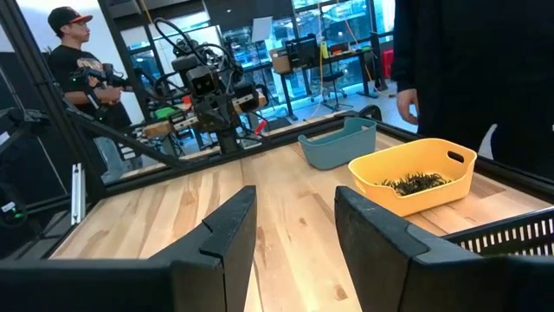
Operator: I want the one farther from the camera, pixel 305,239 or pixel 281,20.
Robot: In this photo, of pixel 305,239 and pixel 281,20, the more distant one is pixel 281,20.
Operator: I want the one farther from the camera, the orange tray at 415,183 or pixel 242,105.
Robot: In this photo, of the orange tray at 415,183 and pixel 242,105, the more distant one is pixel 242,105.
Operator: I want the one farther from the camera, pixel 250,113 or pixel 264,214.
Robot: In this photo, of pixel 250,113 and pixel 264,214, the more distant one is pixel 250,113.
